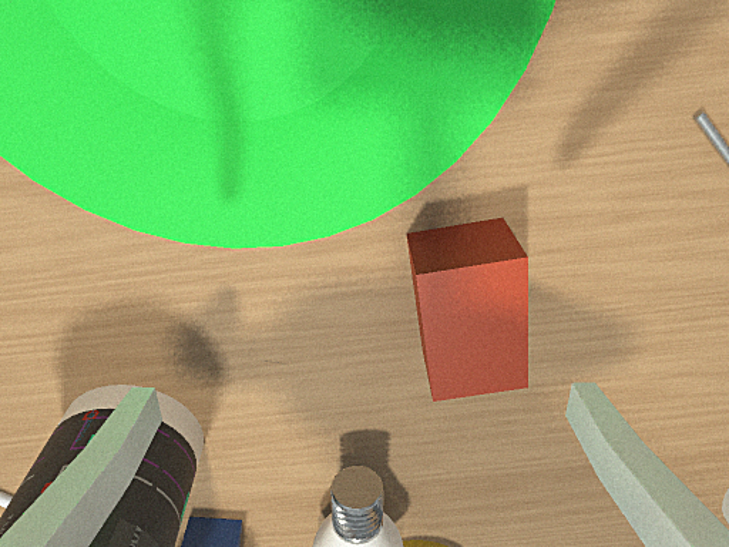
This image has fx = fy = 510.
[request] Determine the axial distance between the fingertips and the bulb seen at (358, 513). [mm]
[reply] 61
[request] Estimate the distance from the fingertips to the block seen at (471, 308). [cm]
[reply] 6.8
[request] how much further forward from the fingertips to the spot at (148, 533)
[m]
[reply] 0.029
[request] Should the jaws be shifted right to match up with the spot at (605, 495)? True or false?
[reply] True.
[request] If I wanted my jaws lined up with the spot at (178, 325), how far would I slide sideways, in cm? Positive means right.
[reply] -8.0
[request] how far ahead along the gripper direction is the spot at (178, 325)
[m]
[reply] 0.087
